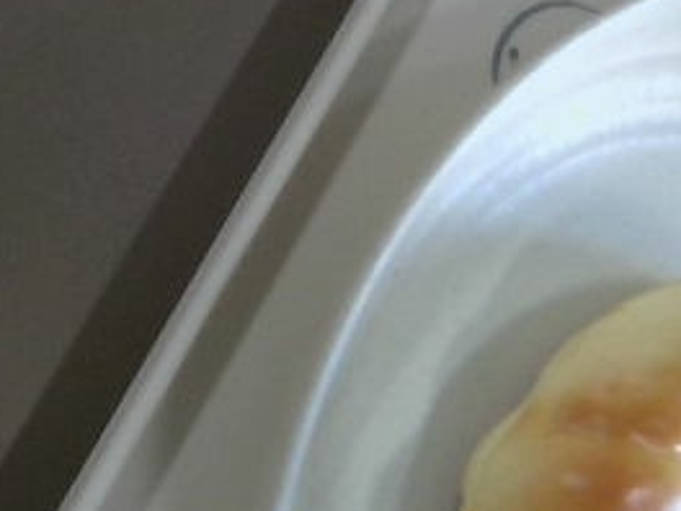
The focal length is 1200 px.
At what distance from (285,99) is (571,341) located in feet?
0.210

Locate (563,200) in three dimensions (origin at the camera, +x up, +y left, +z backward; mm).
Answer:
(10, -38, -210)

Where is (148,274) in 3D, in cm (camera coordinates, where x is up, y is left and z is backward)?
(-0.3, 2.8, -17.2)

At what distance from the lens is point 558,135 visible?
0.207m

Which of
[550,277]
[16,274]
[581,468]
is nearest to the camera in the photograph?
[16,274]

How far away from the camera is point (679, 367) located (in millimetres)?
193

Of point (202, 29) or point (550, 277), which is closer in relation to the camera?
point (202, 29)

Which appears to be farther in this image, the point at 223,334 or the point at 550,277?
the point at 550,277

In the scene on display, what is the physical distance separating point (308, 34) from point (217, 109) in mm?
20

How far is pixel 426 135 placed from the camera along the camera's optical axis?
7.66 inches

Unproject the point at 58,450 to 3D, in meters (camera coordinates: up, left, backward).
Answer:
(-0.027, 0.039, -0.166)

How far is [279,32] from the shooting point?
0.182 m

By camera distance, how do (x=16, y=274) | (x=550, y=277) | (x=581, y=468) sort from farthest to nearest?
(x=550, y=277), (x=581, y=468), (x=16, y=274)

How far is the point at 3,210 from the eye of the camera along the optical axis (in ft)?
0.526

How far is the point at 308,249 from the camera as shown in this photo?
0.603 feet

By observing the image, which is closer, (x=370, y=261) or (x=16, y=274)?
(x=16, y=274)

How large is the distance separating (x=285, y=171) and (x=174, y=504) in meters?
0.051

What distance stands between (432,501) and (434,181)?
51mm

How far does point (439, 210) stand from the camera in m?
0.195

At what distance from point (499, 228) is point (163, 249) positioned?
0.196 ft

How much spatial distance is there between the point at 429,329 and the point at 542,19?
56 millimetres

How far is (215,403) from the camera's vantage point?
0.176 meters

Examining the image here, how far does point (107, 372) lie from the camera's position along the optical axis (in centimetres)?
16.9
